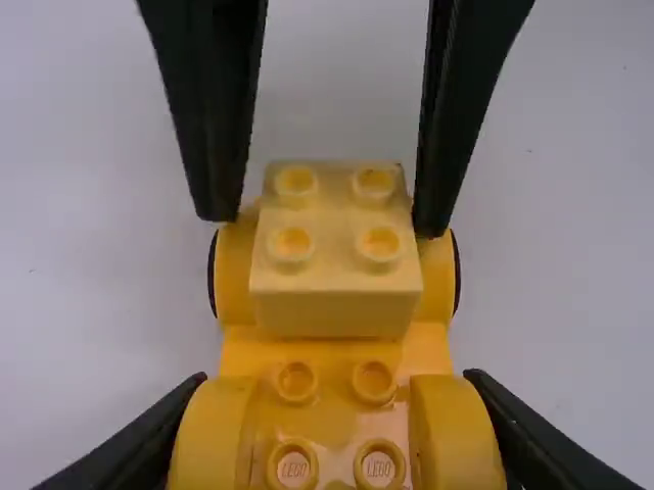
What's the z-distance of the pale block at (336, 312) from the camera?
3.1 inches.
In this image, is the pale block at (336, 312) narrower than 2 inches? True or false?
True.
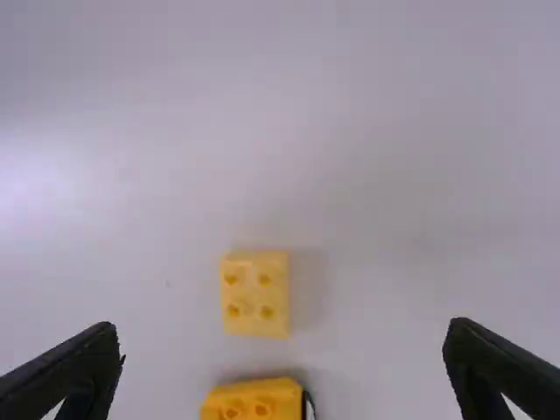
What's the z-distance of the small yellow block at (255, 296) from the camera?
6.7 inches.
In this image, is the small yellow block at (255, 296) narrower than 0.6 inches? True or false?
False.
